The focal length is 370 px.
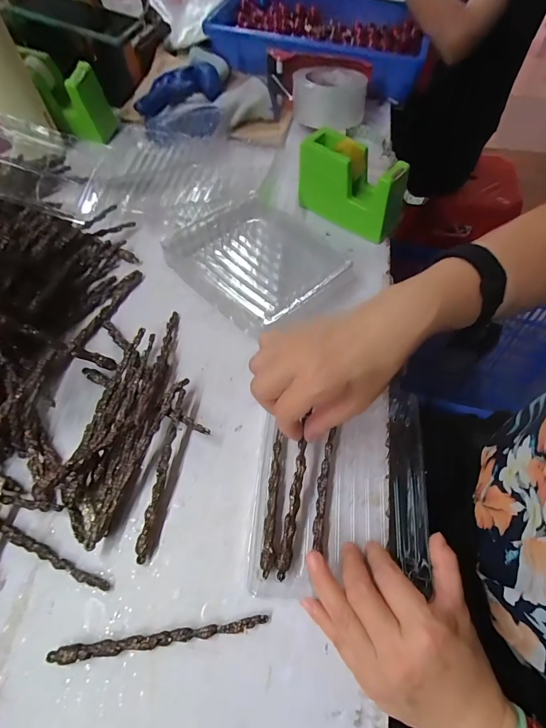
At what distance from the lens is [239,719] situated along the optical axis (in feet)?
0.708

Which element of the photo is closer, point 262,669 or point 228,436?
point 262,669

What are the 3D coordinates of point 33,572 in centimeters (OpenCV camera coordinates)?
(-18.6, 16.8, 28.5)

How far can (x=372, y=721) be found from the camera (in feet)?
0.673

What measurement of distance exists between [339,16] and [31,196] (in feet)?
2.157

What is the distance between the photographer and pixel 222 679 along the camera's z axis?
0.760 ft

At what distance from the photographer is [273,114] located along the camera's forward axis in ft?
2.164

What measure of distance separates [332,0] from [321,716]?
1077mm

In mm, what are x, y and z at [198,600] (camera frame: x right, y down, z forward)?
(-57, 186, 263)

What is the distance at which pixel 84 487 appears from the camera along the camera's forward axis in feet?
1.036

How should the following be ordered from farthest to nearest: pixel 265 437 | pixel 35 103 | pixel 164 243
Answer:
pixel 35 103
pixel 164 243
pixel 265 437

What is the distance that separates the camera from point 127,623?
0.845 feet

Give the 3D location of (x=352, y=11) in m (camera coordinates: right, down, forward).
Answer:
(0.160, -0.632, 0.805)

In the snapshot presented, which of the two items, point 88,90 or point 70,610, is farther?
point 88,90

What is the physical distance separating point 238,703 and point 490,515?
9.92 inches

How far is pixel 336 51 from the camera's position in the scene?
662 millimetres

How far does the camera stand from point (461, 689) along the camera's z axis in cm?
18.4

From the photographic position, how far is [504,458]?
0.276 metres

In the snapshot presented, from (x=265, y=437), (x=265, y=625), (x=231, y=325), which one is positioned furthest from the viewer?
(x=231, y=325)

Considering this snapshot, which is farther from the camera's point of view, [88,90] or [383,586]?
[88,90]

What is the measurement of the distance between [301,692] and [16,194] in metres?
0.672

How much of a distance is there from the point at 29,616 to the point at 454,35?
1047 millimetres

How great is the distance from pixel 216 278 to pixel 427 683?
1.403ft
